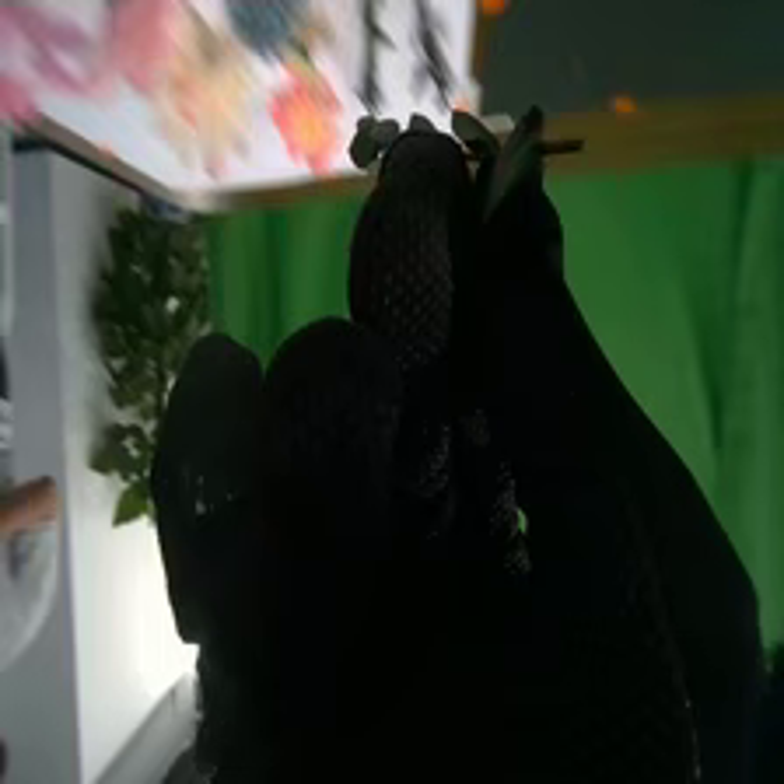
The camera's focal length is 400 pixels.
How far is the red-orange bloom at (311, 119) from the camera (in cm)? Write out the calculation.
True size ≈ 4.9 cm
Opposite edges: (274, 119), (341, 119)
Apparent size = 341 − 274 = 67 px
Distance from the camera = focal length × true size ÷ apparent size = 400 × 4.9 ÷ 67 = 29.3 cm
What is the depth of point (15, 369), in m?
2.325
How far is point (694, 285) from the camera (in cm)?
108.2
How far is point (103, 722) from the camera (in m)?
2.824
